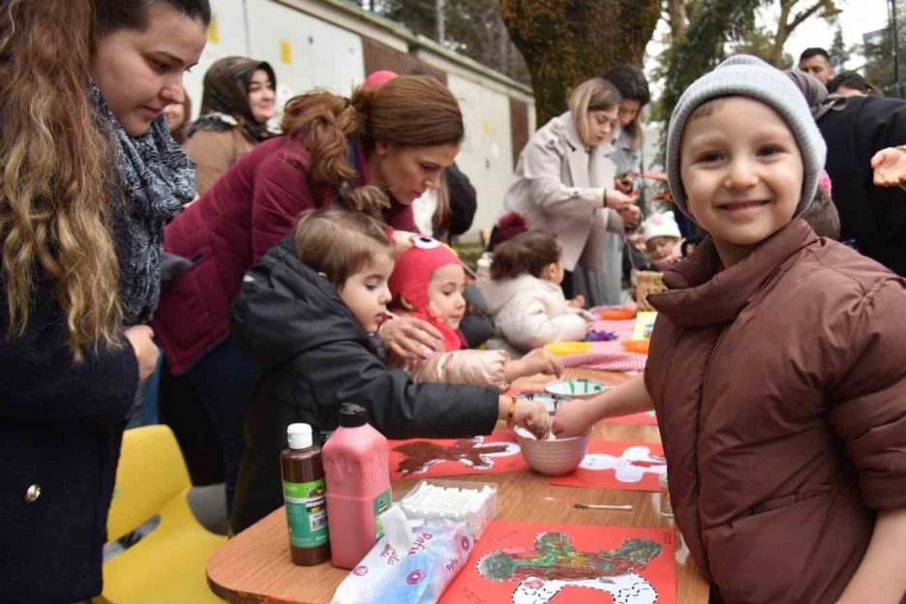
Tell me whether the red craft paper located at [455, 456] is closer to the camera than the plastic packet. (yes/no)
no
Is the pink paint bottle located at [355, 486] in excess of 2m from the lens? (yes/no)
no
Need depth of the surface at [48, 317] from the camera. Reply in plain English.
The camera depth at the surface at [48, 317] is 1.20m.
